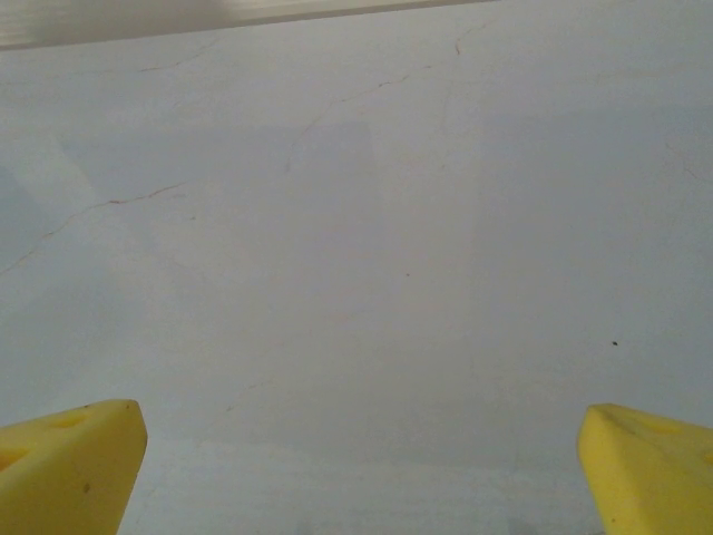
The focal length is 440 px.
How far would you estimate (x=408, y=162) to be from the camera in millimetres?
246

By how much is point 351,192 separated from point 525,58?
16.6 cm

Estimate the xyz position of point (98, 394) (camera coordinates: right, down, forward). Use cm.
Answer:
(-10.8, 5.3, 18.3)

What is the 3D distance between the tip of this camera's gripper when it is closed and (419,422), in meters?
0.070

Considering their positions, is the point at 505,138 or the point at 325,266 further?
the point at 505,138

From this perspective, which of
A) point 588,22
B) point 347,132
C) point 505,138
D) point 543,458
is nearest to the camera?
point 543,458

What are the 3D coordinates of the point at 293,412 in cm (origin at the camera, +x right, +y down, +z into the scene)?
(-2.3, 5.5, 16.6)

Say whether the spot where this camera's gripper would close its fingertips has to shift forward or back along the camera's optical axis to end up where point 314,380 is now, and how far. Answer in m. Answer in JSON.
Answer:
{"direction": "forward", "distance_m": 0.079}

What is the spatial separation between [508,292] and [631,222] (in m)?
0.070

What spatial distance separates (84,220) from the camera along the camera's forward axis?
10.09 inches

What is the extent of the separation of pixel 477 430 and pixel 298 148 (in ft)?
0.625

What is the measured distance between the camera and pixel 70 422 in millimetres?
79

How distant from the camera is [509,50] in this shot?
30.4 cm

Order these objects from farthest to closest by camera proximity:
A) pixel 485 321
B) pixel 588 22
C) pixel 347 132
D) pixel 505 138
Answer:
pixel 588 22, pixel 347 132, pixel 505 138, pixel 485 321

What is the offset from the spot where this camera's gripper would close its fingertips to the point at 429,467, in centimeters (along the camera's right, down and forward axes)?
(2.4, 3.4, 5.3)

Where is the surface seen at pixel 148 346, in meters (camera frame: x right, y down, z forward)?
(-0.092, 0.035, 0.194)

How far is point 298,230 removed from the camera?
22.5 centimetres

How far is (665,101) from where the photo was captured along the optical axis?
247mm

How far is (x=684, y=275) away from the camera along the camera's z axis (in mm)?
178

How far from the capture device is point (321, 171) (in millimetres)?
252

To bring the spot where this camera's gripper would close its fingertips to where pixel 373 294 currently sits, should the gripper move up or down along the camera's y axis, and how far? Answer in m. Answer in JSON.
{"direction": "up", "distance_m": 0.022}

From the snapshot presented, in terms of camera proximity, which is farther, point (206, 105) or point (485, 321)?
point (206, 105)

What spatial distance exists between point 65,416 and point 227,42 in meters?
0.377

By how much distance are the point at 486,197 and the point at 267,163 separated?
0.129 m

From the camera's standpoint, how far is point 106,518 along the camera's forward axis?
0.270 ft

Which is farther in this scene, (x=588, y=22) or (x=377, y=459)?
(x=588, y=22)

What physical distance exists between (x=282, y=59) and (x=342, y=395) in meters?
0.281
